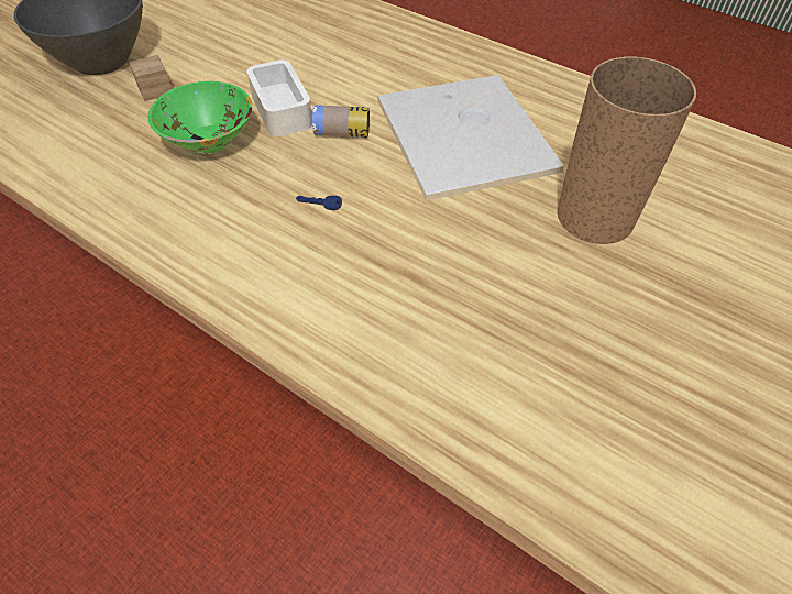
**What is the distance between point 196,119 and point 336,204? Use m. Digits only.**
0.211

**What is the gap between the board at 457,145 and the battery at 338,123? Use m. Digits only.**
0.022

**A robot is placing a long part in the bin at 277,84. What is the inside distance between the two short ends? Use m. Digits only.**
0.085

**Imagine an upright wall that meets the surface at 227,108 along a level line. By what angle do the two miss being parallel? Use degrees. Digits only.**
41

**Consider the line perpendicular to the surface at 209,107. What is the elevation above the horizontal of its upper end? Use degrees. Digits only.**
41

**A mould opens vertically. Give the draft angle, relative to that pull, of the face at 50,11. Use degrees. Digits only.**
25

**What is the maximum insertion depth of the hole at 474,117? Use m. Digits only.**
0.005

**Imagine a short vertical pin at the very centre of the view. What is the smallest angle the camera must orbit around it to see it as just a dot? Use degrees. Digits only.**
38

